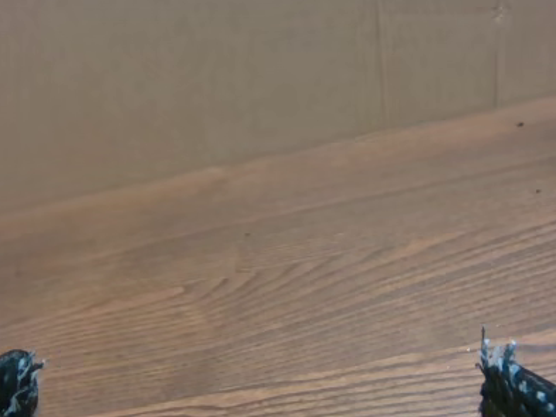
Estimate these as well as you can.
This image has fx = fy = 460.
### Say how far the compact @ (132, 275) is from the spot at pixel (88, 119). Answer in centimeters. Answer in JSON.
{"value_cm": null}

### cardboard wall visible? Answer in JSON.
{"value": true}

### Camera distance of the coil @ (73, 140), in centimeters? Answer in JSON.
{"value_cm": null}

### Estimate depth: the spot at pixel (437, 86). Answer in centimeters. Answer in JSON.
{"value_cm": 60.6}

